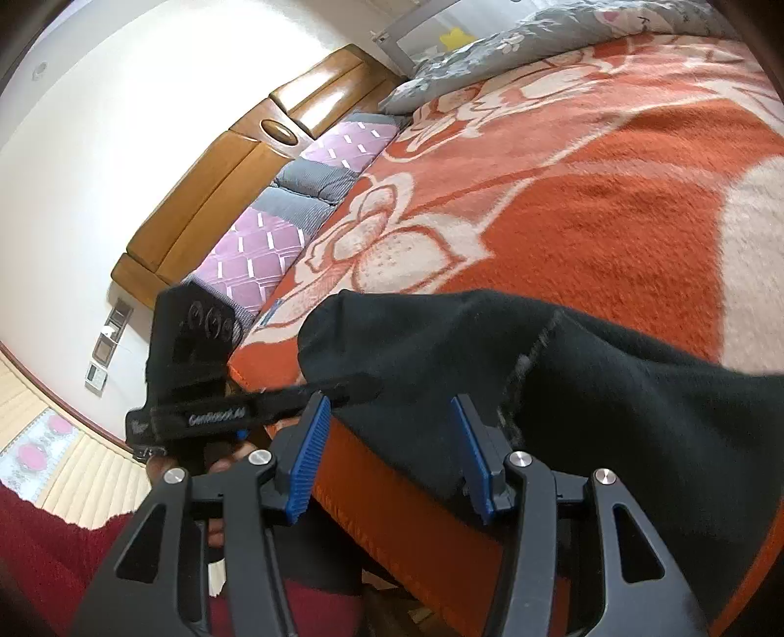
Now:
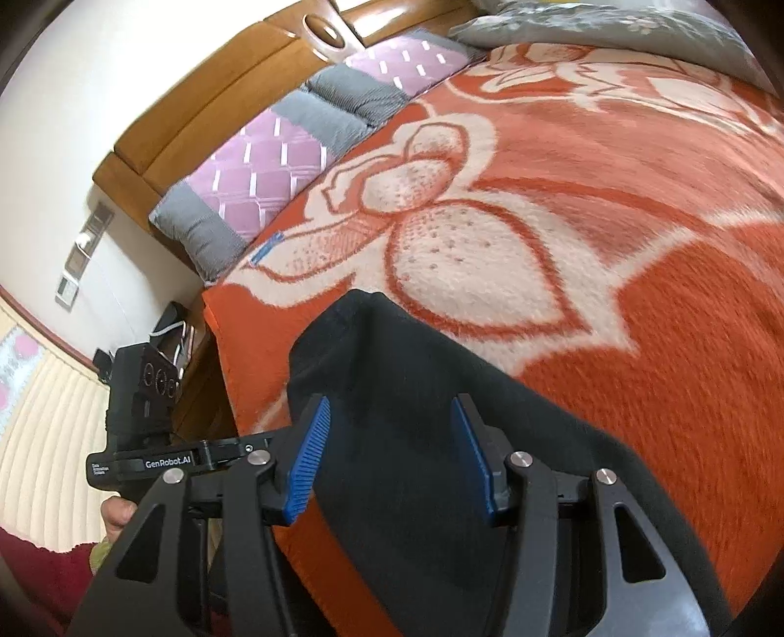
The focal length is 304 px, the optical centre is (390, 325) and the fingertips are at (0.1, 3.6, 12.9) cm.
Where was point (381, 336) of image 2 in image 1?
[347, 308]
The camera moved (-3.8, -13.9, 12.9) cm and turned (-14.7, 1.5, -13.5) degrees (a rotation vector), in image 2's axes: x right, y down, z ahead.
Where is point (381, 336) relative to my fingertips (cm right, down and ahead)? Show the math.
Same point in image 1: (347, 308)
Lens distortion: small
With the camera's turn undone = (347, 308) rotated by (14.7, -1.5, 13.5) degrees = (351, 216)
Disparity in y = 216 − 336 = -120 px
Pixels from centre = 216 − 325 = -109 px
Depth = (focal length × move down − pixels from centre × move ahead) / disparity = (304 × (-13.9) − (-109) × 12.9) / (-120) = (-4225.6 − (-1406.1)) / (-120) = -2819.5 / (-120) = 23.5 cm
Right of the camera = (x − centre x) × depth / focal length = (381 − 390) × 23.5 / 304 = -0.7 cm
Down from the camera = (y − centre y) × depth / focal length = (336 − 325) × 23.5 / 304 = 0.9 cm
From the fingertips = (right, down, depth) − fingertips = (-0.7, 0.9, 23.5) − (0.1, 3.6, 12.9) = (-0.8, -2.7, 10.6) cm
Between the fingers? no
